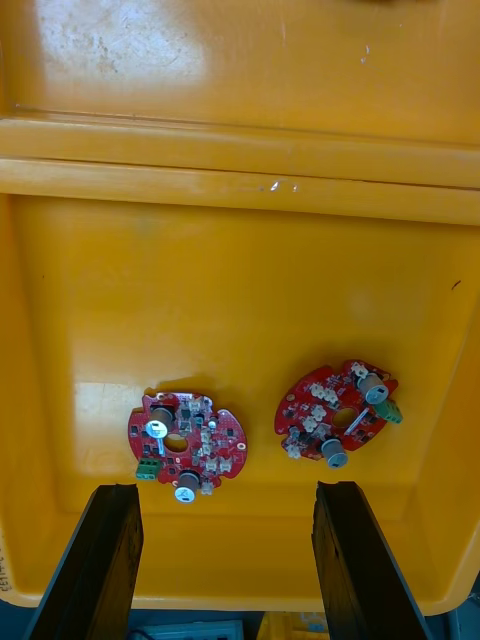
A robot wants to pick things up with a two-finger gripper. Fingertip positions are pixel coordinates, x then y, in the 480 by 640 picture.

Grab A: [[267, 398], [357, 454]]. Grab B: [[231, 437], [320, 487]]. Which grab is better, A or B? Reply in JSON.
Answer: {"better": "A", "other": "misses"}

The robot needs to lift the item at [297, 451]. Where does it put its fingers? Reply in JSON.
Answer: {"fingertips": [[271, 388], [357, 449]]}

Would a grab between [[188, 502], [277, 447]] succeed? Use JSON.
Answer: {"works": false, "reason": "slips"}

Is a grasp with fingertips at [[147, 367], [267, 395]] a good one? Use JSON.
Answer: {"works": false, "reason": "slips"}

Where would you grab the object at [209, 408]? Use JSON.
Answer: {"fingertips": [[134, 415], [254, 429]]}

